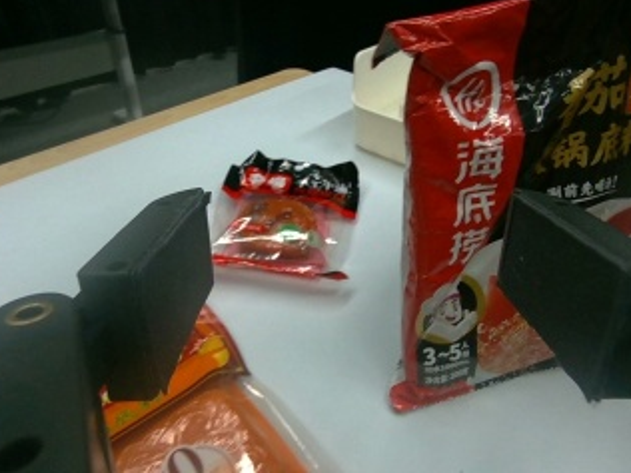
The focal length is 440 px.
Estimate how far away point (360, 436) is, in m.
0.223
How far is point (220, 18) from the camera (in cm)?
249.5
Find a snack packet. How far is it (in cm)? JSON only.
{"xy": [286, 208], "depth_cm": 33.8}
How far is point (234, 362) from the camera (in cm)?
24.5
